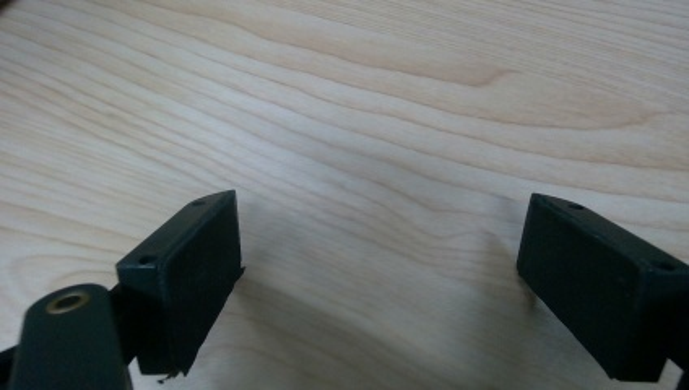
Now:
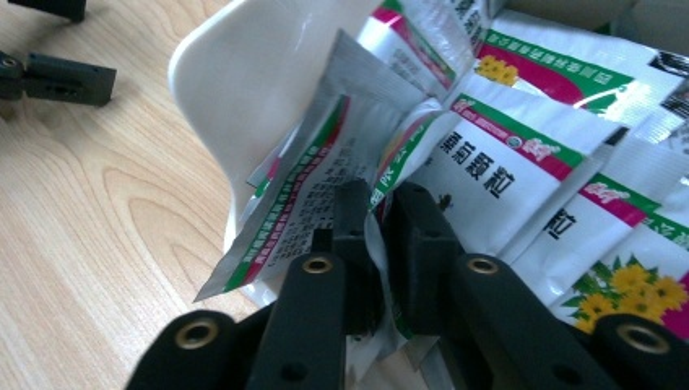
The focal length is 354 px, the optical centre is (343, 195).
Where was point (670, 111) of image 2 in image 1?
out of view
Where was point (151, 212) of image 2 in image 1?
out of view
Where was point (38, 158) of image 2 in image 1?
out of view
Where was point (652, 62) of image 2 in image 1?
out of view
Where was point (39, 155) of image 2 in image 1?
out of view
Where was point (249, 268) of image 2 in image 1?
out of view
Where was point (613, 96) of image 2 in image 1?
out of view
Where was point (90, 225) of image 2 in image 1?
out of view
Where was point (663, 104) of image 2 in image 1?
out of view
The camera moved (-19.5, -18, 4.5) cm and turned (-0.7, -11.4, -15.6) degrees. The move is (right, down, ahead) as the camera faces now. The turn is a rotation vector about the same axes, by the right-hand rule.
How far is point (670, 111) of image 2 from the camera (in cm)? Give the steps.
Match in image 1: out of view, so can't triangulate
Depth by eye ≈ 10.3 cm
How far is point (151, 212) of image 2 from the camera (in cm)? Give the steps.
Match in image 1: out of view, so can't triangulate
Depth by eye ≈ 18.0 cm
